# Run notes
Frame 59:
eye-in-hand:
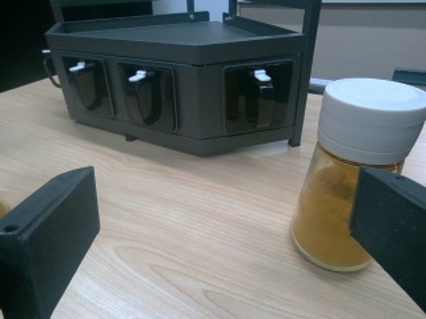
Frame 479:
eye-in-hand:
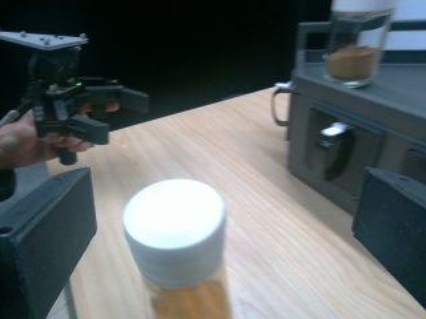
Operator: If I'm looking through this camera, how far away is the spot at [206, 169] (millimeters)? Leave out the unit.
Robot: 445
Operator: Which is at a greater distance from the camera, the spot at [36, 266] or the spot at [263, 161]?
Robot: spot at [263, 161]
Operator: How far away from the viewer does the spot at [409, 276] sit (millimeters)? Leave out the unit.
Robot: 79
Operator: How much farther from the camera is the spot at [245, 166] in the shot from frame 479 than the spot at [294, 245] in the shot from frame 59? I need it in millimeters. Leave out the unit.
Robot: 210
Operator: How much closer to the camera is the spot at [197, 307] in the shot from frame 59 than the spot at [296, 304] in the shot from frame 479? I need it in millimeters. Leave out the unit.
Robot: 62
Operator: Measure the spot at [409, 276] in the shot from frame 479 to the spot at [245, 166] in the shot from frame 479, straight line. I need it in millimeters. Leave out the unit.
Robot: 374
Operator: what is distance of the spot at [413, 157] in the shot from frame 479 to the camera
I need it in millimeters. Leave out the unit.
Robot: 263
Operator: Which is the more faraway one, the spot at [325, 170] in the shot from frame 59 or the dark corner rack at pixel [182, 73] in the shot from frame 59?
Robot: dark corner rack at pixel [182, 73] in the shot from frame 59
